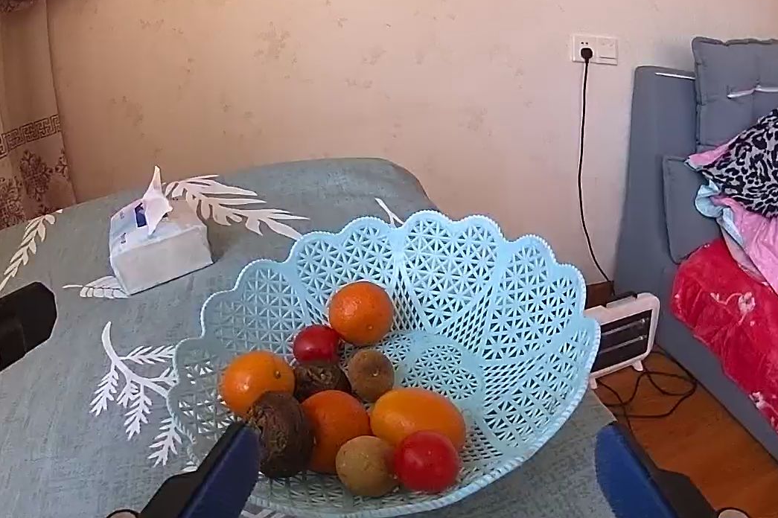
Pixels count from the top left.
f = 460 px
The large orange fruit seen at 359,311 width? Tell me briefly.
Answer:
It measures about 1.5 inches.
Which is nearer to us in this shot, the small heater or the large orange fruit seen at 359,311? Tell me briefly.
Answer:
Pretty sure it's the large orange fruit.
